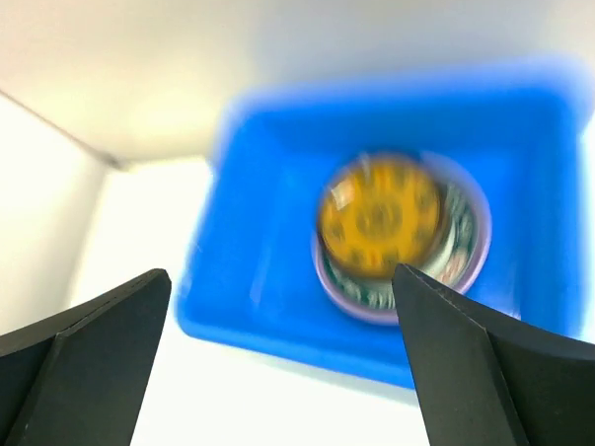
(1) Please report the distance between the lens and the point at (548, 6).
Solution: 35 cm
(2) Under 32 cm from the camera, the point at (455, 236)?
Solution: no
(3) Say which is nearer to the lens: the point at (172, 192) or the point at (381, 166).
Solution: the point at (381, 166)
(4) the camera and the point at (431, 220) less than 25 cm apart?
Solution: no
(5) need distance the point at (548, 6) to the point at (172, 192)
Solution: 60 cm
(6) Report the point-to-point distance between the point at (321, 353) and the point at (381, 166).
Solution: 25 cm
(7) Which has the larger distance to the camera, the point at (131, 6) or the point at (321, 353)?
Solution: the point at (131, 6)
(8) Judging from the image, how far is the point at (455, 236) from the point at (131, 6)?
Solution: 44 cm
